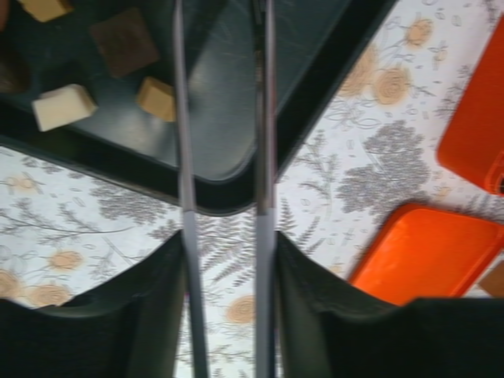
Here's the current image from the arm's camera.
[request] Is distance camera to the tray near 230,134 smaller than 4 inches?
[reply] No.
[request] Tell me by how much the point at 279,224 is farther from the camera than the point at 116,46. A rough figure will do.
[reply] 5 inches.
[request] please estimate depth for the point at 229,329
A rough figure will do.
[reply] 14 inches.
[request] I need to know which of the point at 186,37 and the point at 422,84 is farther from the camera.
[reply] The point at 422,84.
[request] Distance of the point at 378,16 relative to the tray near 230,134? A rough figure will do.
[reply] 5 inches.
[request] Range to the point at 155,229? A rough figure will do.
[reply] 10 inches.
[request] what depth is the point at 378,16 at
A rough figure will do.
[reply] 8 inches.
